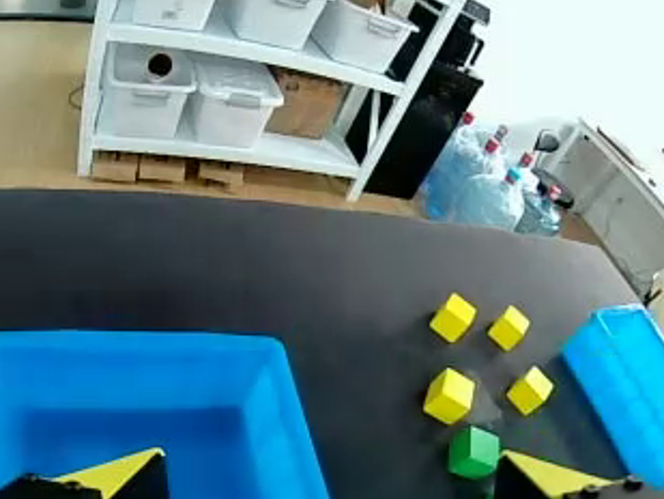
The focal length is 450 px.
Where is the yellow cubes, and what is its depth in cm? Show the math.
Pixel: (450, 396)
Edge pixels: (438, 420), (461, 374)
Apparent span = √((461 − 438)² + (420 − 374)²) = 51 px
Real span ≈ 4.3 cm
Distance = focal length × real span / apparent span = 450 × 4.3 / 51 = 37.9 cm
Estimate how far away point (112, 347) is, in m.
0.217
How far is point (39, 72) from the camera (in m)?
1.678
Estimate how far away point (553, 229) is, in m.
1.878
